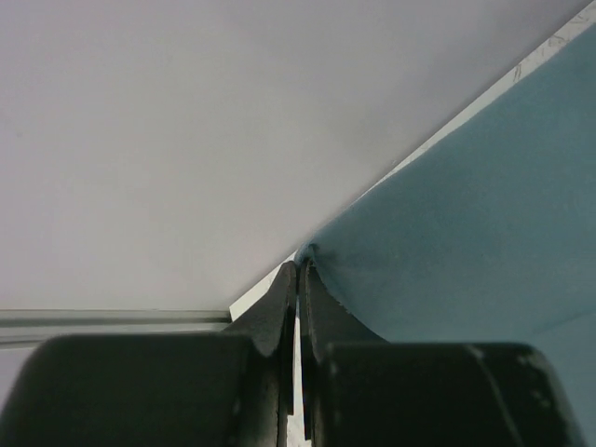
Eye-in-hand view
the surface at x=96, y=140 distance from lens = 241 mm
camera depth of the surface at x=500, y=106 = 163 mm
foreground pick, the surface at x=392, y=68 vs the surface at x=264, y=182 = the surface at x=392, y=68
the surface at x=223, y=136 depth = 276 mm
